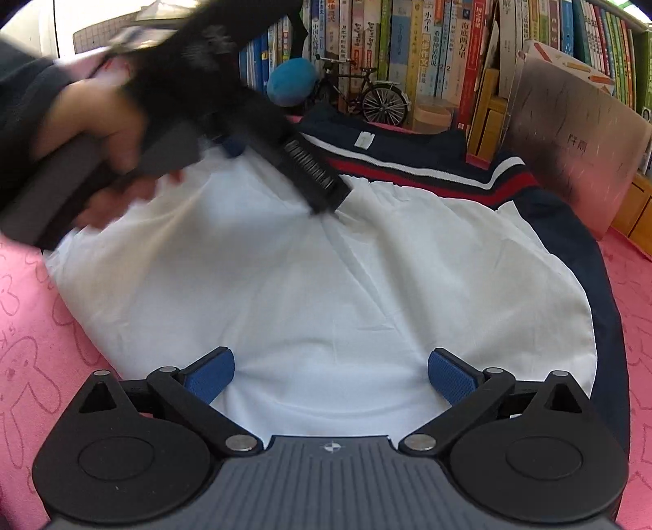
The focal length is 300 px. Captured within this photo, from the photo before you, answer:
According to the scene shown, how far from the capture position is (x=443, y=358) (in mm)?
116

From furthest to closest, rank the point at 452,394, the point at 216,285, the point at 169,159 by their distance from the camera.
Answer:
the point at 216,285 → the point at 169,159 → the point at 452,394

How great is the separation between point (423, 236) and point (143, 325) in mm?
187

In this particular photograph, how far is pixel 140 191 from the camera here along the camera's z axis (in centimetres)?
14.2

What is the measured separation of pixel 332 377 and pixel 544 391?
0.090m

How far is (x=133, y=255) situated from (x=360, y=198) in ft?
0.576

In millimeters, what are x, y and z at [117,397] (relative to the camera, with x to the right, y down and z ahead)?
(-59, 31, 64)

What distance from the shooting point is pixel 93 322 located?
0.144m

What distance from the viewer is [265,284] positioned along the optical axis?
171 millimetres

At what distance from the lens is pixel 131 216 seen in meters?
0.211

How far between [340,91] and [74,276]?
41.0 cm

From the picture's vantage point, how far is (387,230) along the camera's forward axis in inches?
8.10

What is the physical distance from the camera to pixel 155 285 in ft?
0.542

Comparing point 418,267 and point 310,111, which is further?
point 310,111

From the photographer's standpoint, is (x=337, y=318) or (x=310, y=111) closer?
(x=337, y=318)

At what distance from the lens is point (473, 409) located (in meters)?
0.068

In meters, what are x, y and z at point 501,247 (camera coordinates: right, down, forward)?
(0.120, -0.026, 0.192)

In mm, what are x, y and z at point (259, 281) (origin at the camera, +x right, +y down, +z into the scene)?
(-42, -1, 172)

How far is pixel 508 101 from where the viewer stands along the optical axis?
0.792 ft

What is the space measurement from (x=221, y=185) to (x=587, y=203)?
0.389m

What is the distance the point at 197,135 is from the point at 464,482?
0.180 metres

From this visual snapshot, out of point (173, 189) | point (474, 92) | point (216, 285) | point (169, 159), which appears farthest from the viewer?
point (474, 92)

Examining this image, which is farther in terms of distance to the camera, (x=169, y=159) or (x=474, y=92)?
(x=474, y=92)
